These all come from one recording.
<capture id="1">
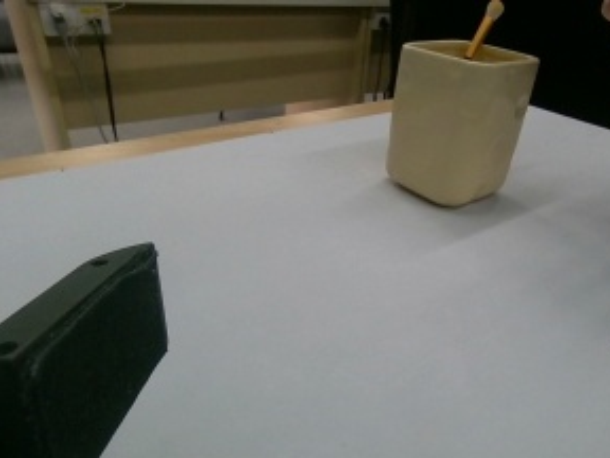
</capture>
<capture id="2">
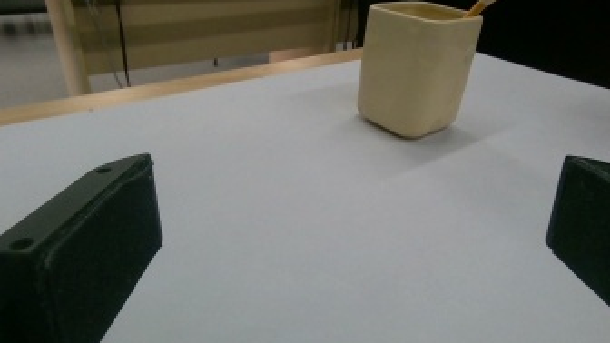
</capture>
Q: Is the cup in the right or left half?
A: right
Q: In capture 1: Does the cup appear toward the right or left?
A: right
